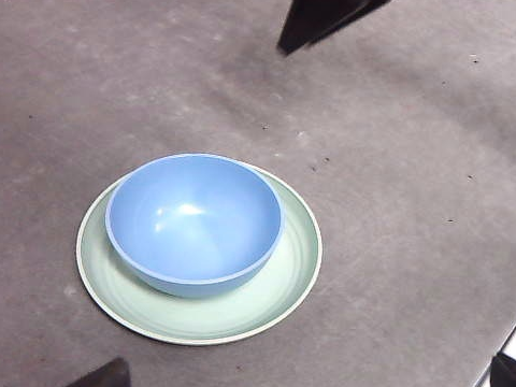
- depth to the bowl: 44.1 centimeters
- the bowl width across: 13.2 centimeters
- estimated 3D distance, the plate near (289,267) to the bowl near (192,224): 9.7 centimeters
